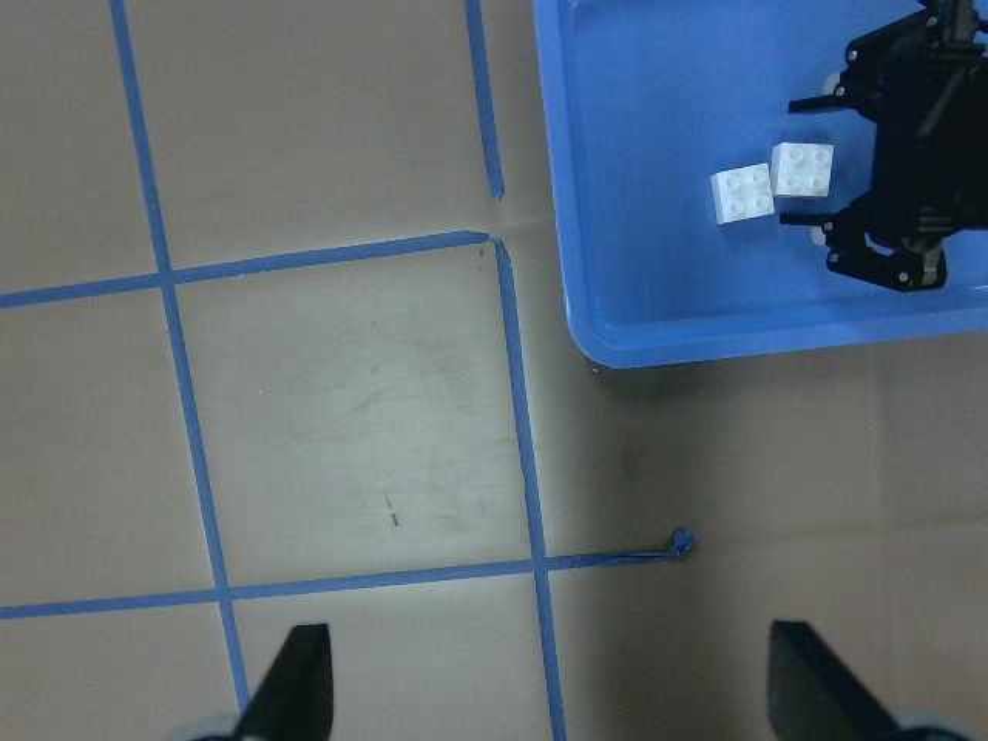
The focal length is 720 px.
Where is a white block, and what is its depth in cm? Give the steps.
Position in the image: (743, 192)
Edge pixels: (714, 199), (769, 188)
Size in pixels = √((769 − 714)² + (199 − 188)²) = 56 px
Physical size ≈ 3.4 cm
Depth = focal length × physical size ÷ size in pixels = 720 × 3.4 ÷ 56 = 43.7 cm
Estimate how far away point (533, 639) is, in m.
0.532
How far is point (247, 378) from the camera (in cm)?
51.9
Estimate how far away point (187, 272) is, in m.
0.511
